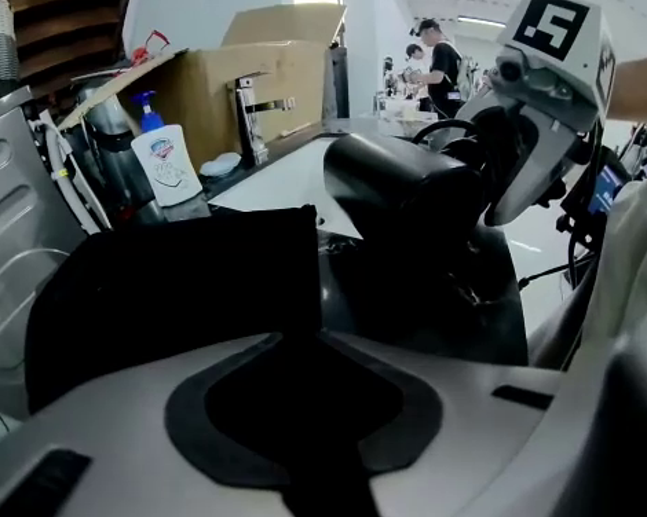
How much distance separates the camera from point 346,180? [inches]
5.5
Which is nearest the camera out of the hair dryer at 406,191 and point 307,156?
hair dryer at 406,191
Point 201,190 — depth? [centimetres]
30.0
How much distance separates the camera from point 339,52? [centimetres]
123.0
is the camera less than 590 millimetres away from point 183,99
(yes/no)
Yes.
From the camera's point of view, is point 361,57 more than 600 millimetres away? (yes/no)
Yes.
